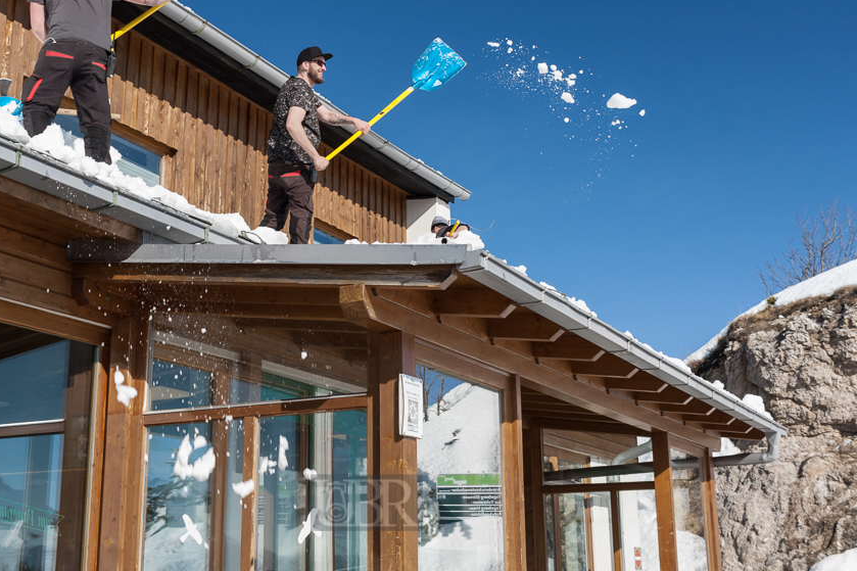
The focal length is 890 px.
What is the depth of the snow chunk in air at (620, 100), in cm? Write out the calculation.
Endpoints: (607, 101), (637, 102)
Real size ≈ 22.7 cm
Size in pixels = √((637 − 607)² + (102 − 101)²) = 30 px
Depth = focal length × real size ÷ size in pixels = 890 × 22.7 ÷ 30 = 673.4 cm
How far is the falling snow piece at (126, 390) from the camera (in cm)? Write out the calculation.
Endpoints: (115, 367), (137, 394)
Real size ≈ 20.9 cm
Size in pixels = √((137 − 115)² + (394 − 367)²) = 35 px
Depth = focal length × real size ÷ size in pixels = 890 × 20.9 ÷ 35 = 531.5 cm
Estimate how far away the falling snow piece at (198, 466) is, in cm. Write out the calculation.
Endpoints: (196, 432), (196, 479)
Real size ≈ 27.6 cm
Size in pixels = 479 − 432 = 47 px
Depth = focal length × real size ÷ size in pixels = 890 × 27.6 ÷ 47 = 522.6 cm
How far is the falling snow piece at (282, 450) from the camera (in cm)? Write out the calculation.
Endpoints: (283, 435), (282, 469)
Real size ≈ 19.1 cm
Size in pixels = √((283 − 282)² + (469 − 435)²) = 34 px
Depth = focal length × real size ÷ size in pixels = 890 × 19.1 ÷ 34 = 500.0 cm
